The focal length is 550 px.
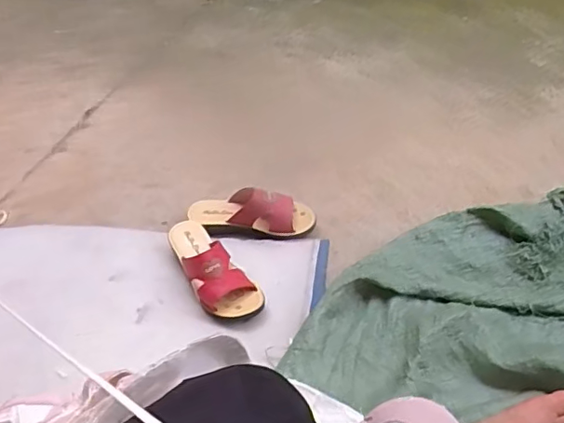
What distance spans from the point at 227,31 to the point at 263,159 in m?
0.667

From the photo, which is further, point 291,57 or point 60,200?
point 291,57

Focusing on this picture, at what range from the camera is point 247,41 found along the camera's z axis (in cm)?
153.1

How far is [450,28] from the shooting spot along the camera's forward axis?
1480 millimetres

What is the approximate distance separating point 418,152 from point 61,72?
99.0 cm

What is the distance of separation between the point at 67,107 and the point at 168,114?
0.271 meters

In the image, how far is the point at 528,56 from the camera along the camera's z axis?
53.59 inches

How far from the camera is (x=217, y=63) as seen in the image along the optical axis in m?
1.473

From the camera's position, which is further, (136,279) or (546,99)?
(546,99)

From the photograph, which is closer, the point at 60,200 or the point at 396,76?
the point at 60,200

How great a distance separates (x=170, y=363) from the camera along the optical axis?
1.710 feet

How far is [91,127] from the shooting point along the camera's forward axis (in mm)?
1267

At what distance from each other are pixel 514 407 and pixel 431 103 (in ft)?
2.266

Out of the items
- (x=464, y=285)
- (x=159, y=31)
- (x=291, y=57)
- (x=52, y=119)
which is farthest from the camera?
(x=159, y=31)

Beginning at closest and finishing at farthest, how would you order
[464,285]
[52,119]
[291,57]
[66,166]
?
1. [464,285]
2. [66,166]
3. [52,119]
4. [291,57]

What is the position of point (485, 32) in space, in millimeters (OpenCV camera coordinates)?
(542, -477, 1468)

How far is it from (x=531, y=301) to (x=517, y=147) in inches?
15.58

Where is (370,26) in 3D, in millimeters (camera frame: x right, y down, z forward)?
(239, -497, 1483)

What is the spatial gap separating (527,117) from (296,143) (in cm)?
50.8

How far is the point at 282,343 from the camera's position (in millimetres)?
833

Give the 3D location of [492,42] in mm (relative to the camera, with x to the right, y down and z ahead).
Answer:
(543, -435, 1419)

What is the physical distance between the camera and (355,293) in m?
0.870

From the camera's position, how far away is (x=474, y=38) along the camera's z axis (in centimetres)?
143.9
